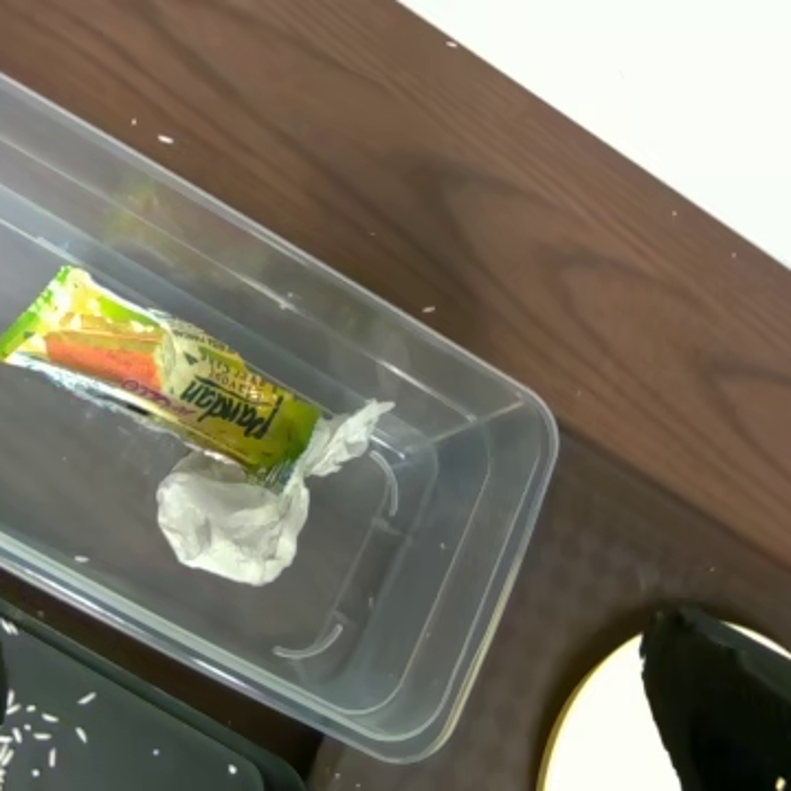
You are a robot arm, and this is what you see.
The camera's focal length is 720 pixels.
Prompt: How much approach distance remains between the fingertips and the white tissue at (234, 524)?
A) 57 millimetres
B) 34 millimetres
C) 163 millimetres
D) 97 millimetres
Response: C) 163 millimetres

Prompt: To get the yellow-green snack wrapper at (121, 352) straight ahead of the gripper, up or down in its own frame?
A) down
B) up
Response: A) down

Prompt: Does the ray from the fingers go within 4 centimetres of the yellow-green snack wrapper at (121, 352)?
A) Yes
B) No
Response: B) No

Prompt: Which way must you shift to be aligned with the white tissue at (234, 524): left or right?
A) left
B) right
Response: A) left

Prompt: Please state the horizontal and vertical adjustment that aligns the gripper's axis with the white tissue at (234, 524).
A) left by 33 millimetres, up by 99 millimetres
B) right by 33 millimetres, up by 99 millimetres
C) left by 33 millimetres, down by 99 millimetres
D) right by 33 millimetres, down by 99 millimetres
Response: C) left by 33 millimetres, down by 99 millimetres

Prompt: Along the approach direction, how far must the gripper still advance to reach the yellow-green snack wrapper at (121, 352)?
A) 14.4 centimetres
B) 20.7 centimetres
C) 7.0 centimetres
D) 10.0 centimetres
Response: B) 20.7 centimetres

